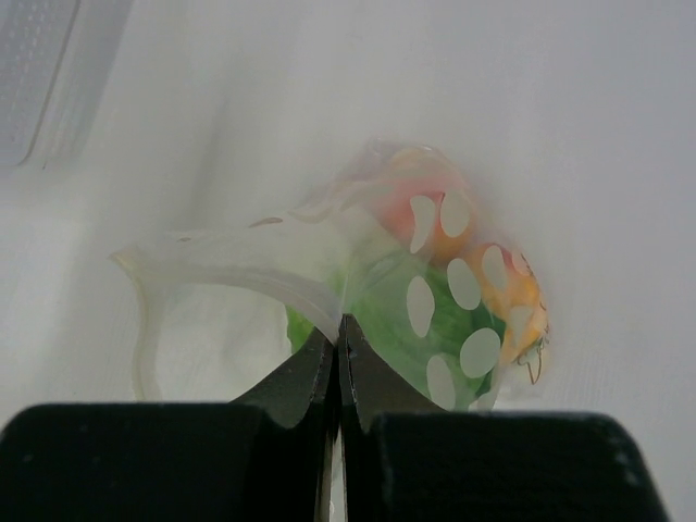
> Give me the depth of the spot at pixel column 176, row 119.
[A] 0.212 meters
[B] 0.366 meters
B
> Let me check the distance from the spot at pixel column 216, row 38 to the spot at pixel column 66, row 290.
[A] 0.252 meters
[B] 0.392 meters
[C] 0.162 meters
A
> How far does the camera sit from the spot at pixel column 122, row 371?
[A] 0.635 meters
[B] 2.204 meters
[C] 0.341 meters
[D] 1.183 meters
C
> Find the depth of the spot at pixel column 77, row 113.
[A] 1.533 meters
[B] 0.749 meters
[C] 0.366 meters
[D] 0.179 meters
C
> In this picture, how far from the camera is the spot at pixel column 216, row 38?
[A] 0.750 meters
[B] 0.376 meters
B
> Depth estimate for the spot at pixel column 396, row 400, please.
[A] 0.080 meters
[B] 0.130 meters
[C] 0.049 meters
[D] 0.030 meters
A
